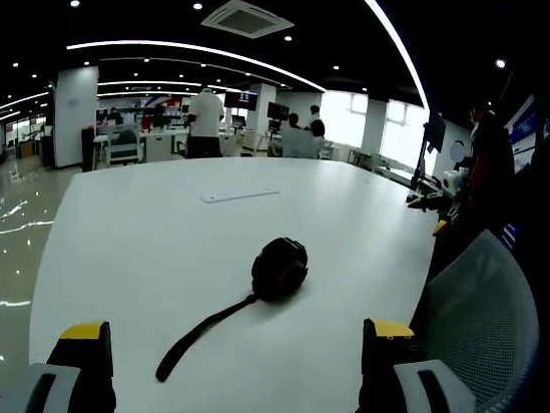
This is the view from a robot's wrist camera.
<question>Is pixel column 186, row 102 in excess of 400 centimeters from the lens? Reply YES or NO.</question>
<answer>YES</answer>
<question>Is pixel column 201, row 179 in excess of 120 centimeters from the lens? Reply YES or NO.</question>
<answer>NO</answer>
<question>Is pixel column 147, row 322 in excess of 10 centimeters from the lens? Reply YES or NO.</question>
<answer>YES</answer>
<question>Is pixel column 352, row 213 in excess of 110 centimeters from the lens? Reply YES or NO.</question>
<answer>NO</answer>
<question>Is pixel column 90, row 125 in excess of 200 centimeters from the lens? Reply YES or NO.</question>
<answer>YES</answer>
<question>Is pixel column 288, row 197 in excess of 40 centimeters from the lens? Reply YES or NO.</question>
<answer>YES</answer>
